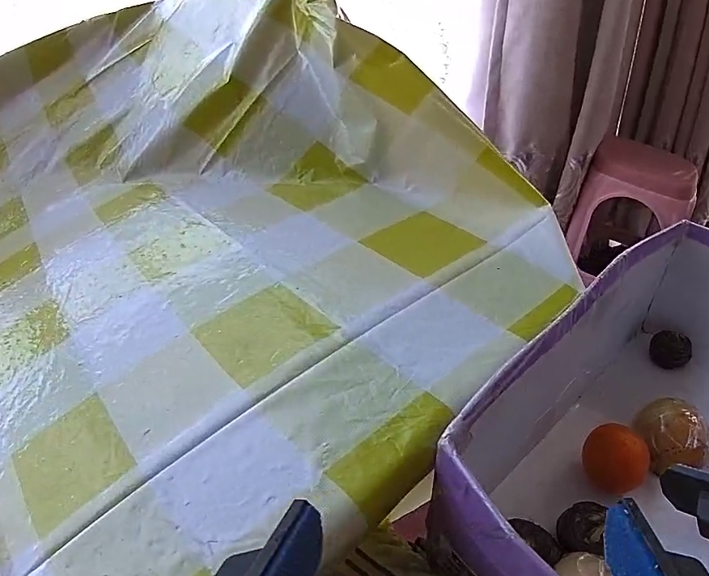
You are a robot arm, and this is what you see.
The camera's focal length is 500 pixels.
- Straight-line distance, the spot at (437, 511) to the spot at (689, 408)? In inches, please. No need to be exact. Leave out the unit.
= 8
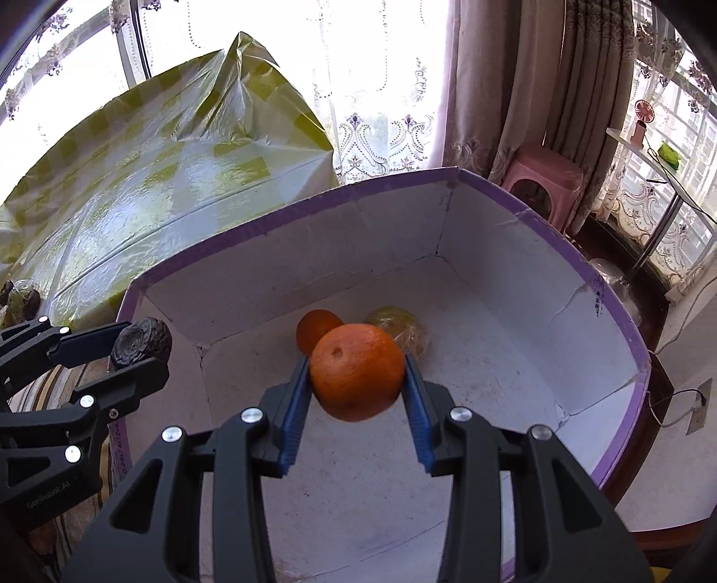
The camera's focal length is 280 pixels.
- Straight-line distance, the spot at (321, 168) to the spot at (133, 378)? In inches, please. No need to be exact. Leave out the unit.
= 8
